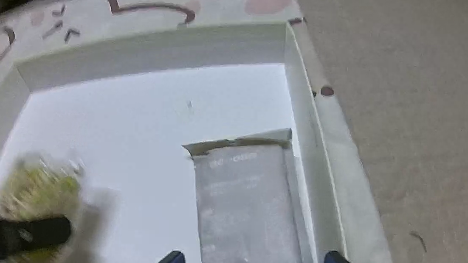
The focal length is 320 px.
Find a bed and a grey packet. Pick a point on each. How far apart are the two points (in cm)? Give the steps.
Bed: pixel (463, 96), depth: about 30.9 cm
Grey packet: pixel (246, 224), depth: about 19.0 cm
Difference in the image plane: about 28.0 cm
Depth difference = 30.9 - 19.0 = 11.9 cm
Distance = sqrt(difference in the image plane^2 + depth difference^2) = sqrt(28.0^2 + 11.9^2) = 30.4 cm
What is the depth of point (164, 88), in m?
0.292
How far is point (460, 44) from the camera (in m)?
0.374
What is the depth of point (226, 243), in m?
0.182
